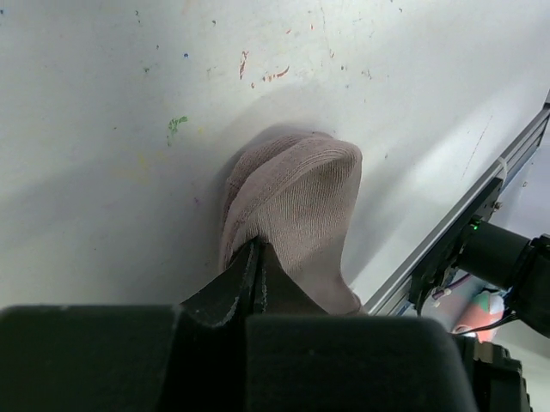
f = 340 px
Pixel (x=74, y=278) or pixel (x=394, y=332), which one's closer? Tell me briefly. Going with pixel (x=394, y=332).
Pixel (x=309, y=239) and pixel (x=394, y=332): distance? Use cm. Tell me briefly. About 13.8 cm, straight-line.
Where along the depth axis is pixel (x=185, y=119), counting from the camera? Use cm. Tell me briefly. Estimated at 10.7 cm.
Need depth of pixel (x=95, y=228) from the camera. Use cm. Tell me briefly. Pixel (x=95, y=228) sits about 10.1 cm away.
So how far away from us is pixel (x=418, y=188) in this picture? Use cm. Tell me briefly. Looks like 26.8 cm.
